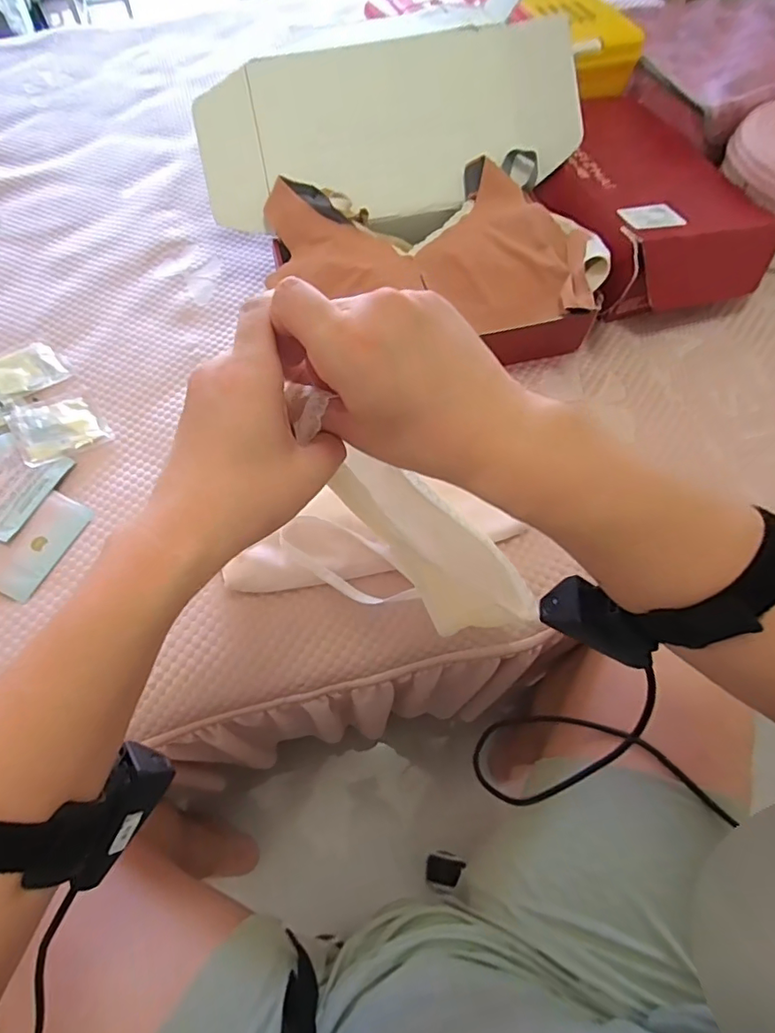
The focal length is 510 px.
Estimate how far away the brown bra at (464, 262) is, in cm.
60.5
